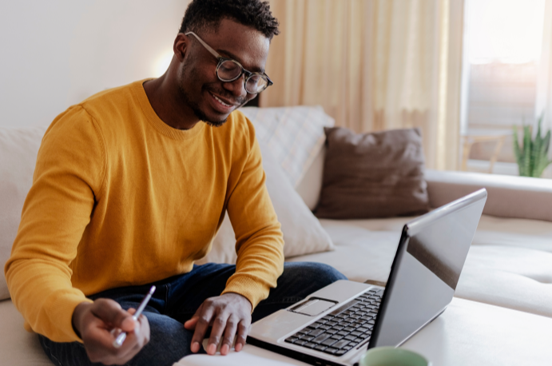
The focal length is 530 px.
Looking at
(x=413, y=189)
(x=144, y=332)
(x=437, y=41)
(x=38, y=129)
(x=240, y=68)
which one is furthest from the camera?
(x=437, y=41)

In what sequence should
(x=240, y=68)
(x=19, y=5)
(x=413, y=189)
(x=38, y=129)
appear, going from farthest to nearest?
1. (x=413, y=189)
2. (x=19, y=5)
3. (x=38, y=129)
4. (x=240, y=68)

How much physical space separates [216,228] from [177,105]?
1.04 ft

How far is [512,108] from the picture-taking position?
3.06m

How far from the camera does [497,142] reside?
314cm

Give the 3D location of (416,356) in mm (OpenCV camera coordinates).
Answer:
(140, 173, 523)

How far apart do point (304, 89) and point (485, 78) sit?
1.06 metres

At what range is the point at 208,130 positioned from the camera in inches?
49.5

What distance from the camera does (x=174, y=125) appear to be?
3.83 feet

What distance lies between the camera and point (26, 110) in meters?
1.88

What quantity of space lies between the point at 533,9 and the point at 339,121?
1207mm

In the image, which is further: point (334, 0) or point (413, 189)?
point (334, 0)

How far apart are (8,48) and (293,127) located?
1.13 meters

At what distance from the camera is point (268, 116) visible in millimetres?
2336

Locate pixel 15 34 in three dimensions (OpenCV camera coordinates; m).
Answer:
(-0.86, -0.49, 1.80)

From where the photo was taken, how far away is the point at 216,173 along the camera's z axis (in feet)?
4.14

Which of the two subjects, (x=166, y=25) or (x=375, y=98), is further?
(x=375, y=98)

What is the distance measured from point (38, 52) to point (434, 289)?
1.62m

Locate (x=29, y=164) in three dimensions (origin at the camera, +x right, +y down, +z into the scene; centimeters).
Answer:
(-63, -5, 137)

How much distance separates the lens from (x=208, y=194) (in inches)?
48.2

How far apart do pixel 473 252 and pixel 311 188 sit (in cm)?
78

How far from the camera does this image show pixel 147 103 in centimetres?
113

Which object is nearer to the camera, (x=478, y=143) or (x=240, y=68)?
(x=240, y=68)
